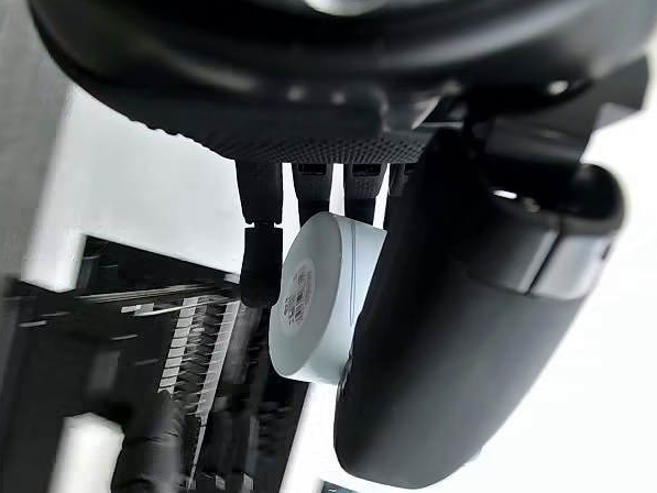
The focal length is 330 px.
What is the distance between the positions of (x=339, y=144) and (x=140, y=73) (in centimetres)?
3.5

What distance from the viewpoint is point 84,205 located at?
728 millimetres

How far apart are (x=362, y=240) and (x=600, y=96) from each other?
0.071 metres

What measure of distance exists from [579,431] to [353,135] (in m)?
1.123

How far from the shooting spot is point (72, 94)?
74.5cm

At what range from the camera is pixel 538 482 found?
0.838m

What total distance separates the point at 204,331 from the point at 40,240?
44.1cm

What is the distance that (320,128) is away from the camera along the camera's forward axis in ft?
0.182

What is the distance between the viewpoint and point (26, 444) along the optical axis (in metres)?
0.350

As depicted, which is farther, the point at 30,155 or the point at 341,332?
the point at 30,155

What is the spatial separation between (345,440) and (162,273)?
714mm

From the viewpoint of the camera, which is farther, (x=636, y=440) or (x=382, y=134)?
(x=636, y=440)

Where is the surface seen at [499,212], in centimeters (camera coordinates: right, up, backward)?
(2.0, 0.4, -3.8)

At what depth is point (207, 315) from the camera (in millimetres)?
677

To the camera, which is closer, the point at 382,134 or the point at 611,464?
the point at 382,134

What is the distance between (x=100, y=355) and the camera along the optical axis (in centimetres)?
33.4

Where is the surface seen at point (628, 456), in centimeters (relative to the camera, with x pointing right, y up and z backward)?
(77.9, -54.3, -79.3)

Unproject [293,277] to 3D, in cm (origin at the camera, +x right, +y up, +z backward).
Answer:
(-1.4, -1.2, -12.9)

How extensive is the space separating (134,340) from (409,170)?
0.346m

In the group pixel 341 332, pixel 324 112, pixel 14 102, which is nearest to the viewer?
pixel 324 112

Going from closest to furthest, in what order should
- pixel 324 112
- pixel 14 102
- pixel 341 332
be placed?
pixel 324 112 → pixel 341 332 → pixel 14 102

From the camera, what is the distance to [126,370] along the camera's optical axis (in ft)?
1.133

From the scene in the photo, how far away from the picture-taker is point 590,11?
3.5cm
